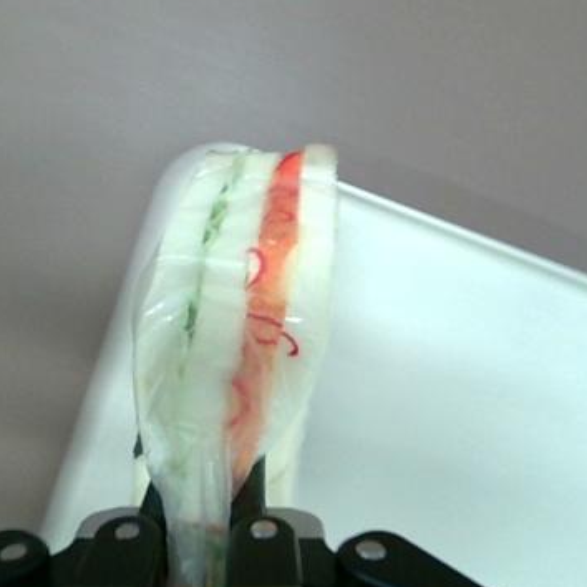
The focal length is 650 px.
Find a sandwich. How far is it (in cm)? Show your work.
Location: (232, 349)
Edges: (135, 394), (305, 409)
Span in pixels = √((305 − 135)² + (409 − 394)²) = 171 px
True span ≈ 3.8 cm
Distance = focal length × true span ÷ span in pixels = 650 × 3.8 ÷ 171 = 14.4 cm
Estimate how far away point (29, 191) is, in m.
0.301
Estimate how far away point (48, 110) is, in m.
0.298
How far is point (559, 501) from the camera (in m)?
0.330
